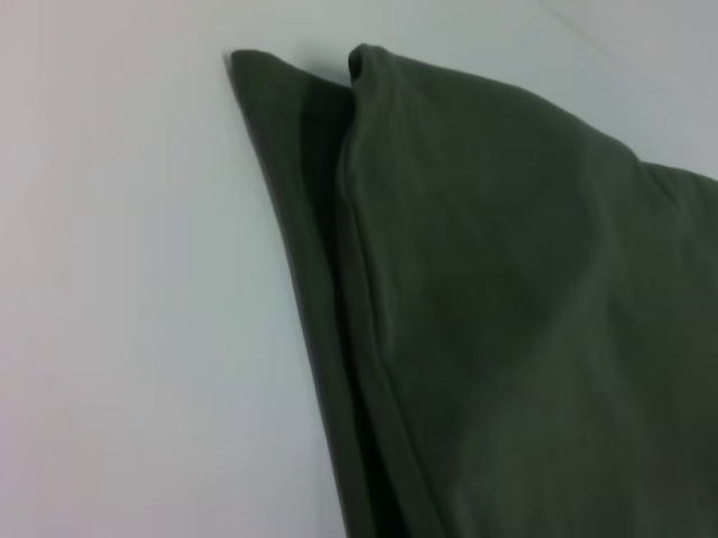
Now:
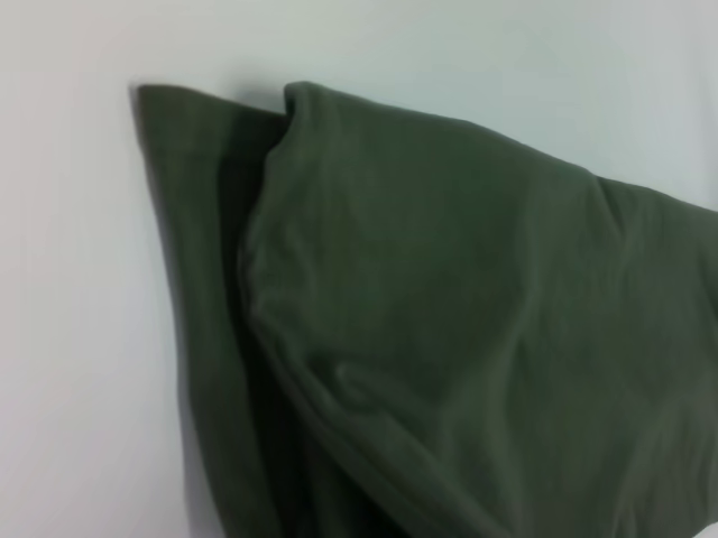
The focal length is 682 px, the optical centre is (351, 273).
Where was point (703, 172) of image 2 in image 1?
out of view
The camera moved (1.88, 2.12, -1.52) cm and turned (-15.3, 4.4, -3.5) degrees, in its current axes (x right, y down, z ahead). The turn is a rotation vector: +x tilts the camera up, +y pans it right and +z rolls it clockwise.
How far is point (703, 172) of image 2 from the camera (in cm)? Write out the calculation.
Same point in image 1: out of view, so can't triangulate
Estimated depth ~ 58.4 cm
